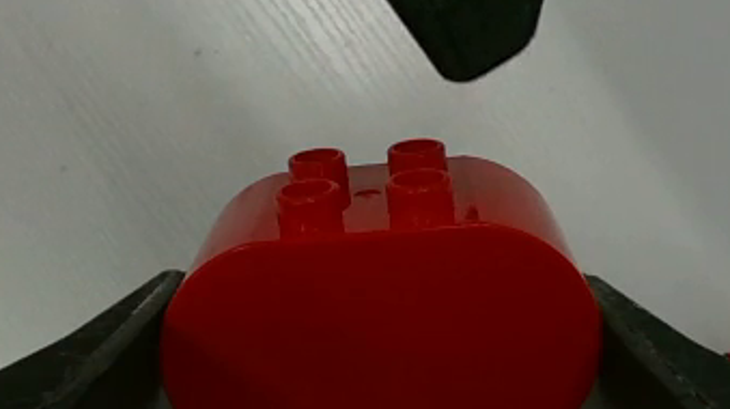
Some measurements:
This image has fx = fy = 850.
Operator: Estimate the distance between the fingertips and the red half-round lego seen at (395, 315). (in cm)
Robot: 3.3
